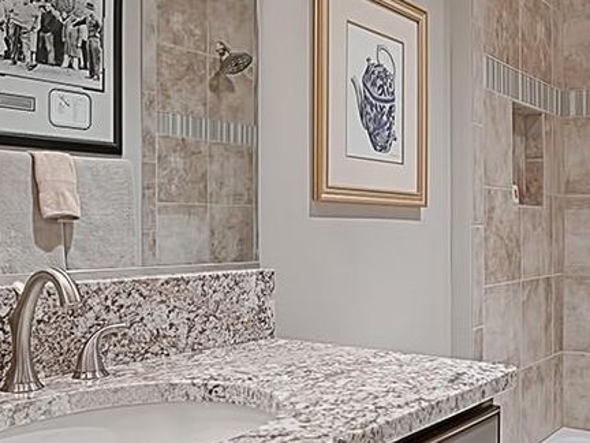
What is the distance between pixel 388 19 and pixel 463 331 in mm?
942

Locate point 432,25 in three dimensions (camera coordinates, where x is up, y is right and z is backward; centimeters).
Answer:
(57, 40, -227)

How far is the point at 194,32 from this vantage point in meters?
1.53

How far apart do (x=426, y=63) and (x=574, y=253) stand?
1.19 meters

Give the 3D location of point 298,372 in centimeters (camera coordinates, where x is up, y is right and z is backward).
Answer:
(-24, 1, -124)

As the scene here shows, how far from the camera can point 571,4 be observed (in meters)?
3.00

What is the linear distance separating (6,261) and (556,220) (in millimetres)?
2272

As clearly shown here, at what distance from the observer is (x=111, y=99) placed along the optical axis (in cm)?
139

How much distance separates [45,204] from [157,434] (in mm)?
406

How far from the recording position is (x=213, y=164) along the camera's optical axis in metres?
1.57

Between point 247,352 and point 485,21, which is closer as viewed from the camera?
point 247,352

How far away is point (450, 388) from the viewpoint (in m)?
1.12

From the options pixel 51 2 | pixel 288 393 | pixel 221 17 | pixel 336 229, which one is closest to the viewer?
pixel 288 393

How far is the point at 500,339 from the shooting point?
8.17ft

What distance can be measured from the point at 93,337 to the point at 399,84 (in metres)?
1.18

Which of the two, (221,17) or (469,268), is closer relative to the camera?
(221,17)

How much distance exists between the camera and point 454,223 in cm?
236

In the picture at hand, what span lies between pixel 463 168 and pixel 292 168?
0.77m

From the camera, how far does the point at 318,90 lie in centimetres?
181

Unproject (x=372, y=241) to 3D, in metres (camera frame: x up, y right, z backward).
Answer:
(-0.05, 0.20, -2.01)

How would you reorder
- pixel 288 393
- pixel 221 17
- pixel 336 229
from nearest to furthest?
pixel 288 393
pixel 221 17
pixel 336 229

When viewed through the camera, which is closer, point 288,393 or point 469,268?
point 288,393

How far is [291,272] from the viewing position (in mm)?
1747
